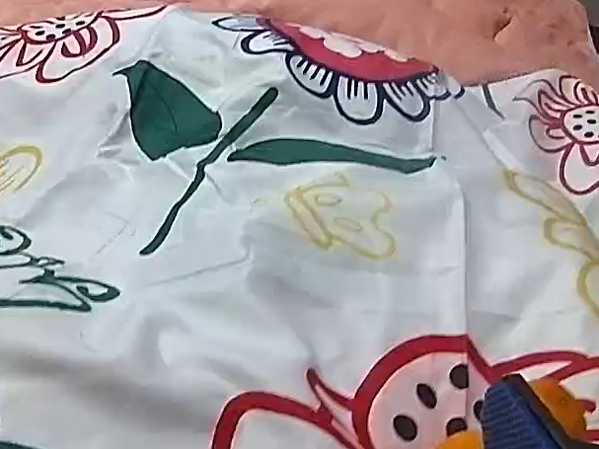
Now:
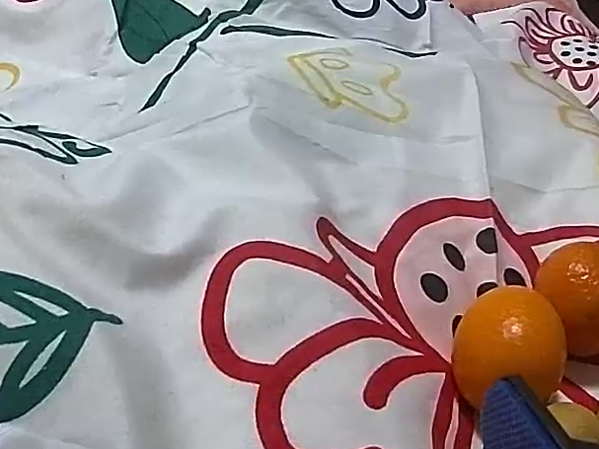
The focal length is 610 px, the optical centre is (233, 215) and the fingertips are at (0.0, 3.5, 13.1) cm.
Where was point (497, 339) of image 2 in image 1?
out of view
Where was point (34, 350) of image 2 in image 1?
out of view
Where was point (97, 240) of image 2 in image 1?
[113, 392]
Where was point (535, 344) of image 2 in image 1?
out of view
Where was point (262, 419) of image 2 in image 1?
out of view
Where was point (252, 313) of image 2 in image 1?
out of view
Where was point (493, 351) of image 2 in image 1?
out of view
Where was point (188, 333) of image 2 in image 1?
out of view
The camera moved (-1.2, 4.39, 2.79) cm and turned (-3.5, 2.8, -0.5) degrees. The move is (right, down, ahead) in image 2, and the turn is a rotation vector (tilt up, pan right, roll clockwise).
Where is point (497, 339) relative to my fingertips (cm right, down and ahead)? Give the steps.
Match in image 1: out of view, so can't triangulate
Depth ≈ 16.7 cm
Right of the camera ≈ 7.9 cm
Down from the camera ≈ 3.7 cm
Offset = (right, down, depth) - fingertips = (7.9, 3.7, 16.7) - (0.0, 3.5, 13.1) = (7.9, 0.2, 3.6) cm
If I closed now, would that point be between the fingertips? no
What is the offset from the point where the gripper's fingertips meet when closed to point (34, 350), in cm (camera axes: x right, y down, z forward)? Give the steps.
Match in image 1: out of view, so can't triangulate
Depth ≈ 14.8 cm
Right of the camera ≈ -5.1 cm
Down from the camera ≈ 3.5 cm
Offset = (right, down, depth) - fingertips = (-5.1, 3.5, 14.8) - (0.0, 3.5, 13.1) = (-5.1, 0.0, 1.7) cm
If I closed now, would that point be between the fingertips? no
